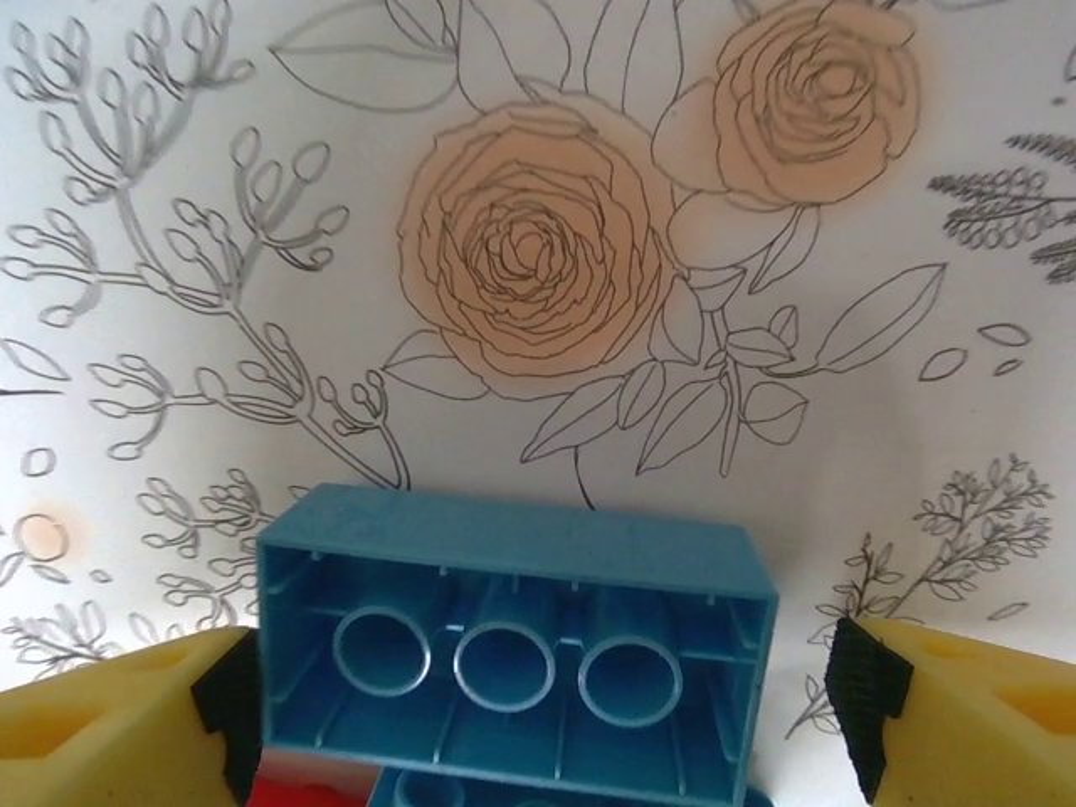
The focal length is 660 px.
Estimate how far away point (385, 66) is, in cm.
8.9
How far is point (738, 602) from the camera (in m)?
0.086
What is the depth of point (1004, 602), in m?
0.098
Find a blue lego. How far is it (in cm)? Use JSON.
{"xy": [525, 646], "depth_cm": 9.2}
